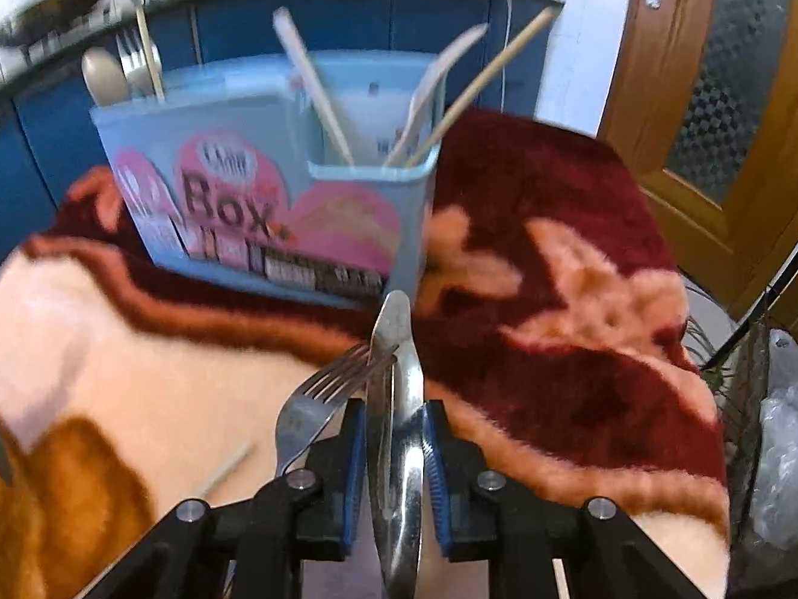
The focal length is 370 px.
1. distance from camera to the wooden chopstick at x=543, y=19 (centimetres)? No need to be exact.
10 centimetres
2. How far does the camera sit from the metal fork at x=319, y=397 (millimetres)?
124 millimetres
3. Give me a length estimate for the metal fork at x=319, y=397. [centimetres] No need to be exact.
5 centimetres
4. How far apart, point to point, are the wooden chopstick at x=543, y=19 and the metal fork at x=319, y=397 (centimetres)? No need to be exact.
17 centimetres
